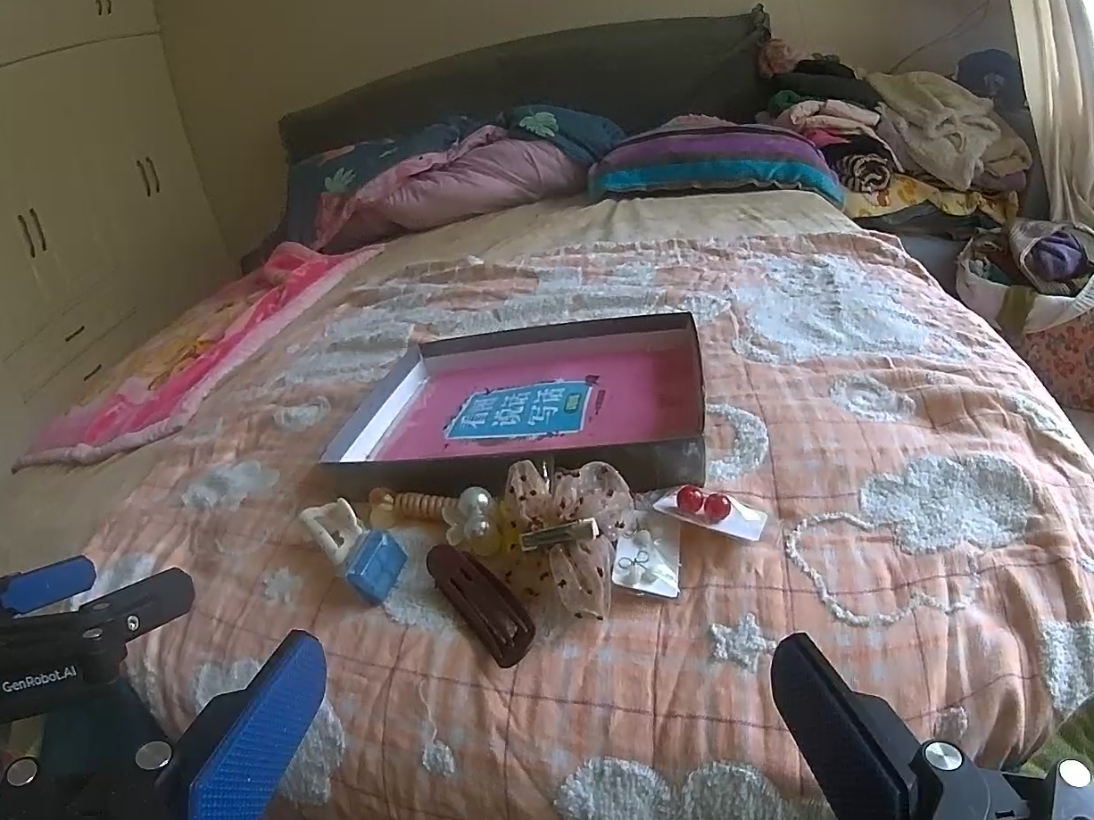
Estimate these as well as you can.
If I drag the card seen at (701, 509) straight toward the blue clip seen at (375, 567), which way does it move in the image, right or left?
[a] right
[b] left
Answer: b
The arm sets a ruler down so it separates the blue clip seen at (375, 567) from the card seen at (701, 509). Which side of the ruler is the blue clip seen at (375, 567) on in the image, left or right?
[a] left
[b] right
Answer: a
